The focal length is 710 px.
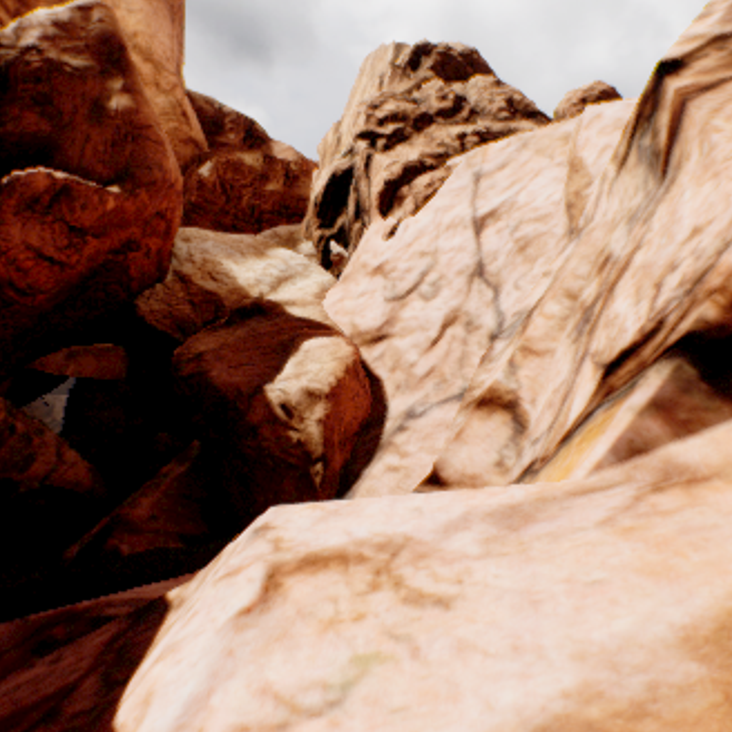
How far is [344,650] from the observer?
4425 mm

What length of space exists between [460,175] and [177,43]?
82.1 feet

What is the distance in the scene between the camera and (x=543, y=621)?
13.6 feet

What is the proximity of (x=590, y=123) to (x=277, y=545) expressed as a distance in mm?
16798

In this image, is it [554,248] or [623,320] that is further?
[554,248]

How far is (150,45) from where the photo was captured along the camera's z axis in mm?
37508

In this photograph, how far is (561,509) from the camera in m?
5.03

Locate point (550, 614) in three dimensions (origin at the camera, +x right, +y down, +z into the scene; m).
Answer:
(1.06, 1.43, 4.17)

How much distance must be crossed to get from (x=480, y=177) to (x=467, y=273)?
4.61 metres

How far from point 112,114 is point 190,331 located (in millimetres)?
8721

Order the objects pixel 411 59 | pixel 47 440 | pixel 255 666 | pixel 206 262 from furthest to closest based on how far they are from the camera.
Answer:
pixel 411 59 > pixel 206 262 > pixel 47 440 > pixel 255 666

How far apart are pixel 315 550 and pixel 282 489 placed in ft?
53.4

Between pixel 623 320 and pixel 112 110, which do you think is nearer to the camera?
pixel 623 320

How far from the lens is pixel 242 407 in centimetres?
2201

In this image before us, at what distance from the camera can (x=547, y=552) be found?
4674mm

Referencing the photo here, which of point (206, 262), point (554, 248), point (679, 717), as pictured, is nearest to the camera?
point (679, 717)

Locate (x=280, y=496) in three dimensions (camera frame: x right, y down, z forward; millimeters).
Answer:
(-2608, 3898, 21512)

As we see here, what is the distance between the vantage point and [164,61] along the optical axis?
38864mm

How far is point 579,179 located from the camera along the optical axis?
1872 cm

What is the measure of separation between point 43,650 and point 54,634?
0.84 ft

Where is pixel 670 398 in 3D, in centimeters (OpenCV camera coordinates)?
(217, 22, 516)

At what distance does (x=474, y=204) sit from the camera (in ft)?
78.3

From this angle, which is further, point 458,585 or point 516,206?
point 516,206
